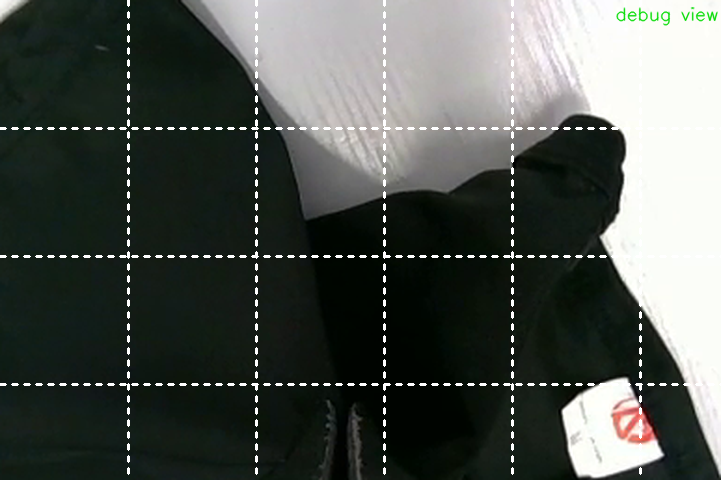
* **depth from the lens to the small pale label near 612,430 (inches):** 8.3
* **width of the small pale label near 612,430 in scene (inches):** 0.9
